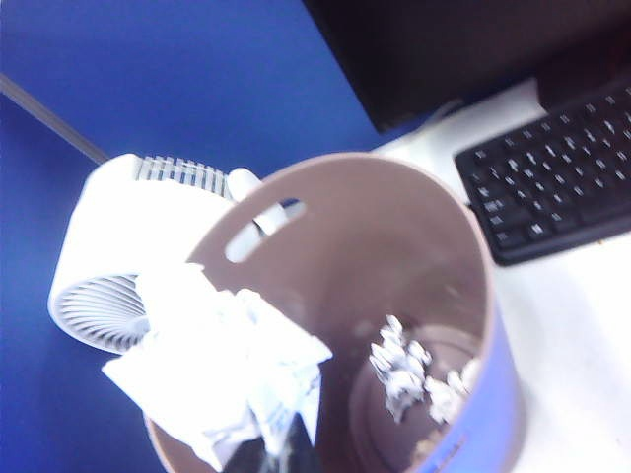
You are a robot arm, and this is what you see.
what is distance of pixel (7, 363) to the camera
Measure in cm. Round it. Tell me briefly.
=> From where the picture was taken, pixel (7, 363) is about 42 cm away.
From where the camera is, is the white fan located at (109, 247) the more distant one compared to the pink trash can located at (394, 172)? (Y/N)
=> Y
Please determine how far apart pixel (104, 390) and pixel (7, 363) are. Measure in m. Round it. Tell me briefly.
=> Going straight from pixel (104, 390) to pixel (7, 363) covers 0.11 m.
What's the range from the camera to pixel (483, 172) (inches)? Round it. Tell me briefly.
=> Measured from the camera, pixel (483, 172) is 20 in away.
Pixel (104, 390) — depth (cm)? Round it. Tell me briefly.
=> Pixel (104, 390) has a depth from the camera of 50 cm.
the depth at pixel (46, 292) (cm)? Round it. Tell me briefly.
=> In camera coordinates, pixel (46, 292) has a depth of 48 cm.
